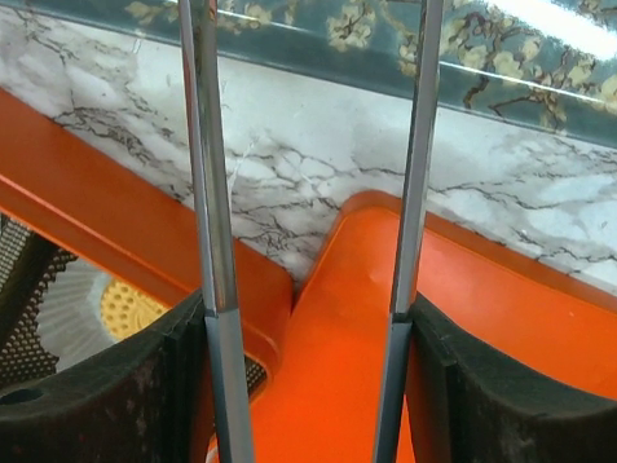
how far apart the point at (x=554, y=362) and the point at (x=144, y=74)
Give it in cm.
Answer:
About 23.1 cm
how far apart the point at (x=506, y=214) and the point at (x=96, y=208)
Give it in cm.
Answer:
About 16.5 cm
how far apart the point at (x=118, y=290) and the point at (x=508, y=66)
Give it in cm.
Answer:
About 18.6 cm
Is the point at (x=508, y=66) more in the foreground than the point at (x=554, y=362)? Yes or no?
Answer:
Yes
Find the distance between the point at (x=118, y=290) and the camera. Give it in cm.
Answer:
About 22.8 cm
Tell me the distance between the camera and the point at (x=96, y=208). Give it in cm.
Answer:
About 18.7 cm
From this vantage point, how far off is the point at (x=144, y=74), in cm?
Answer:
About 20.0 cm
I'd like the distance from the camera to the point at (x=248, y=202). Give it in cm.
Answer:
About 22.2 cm
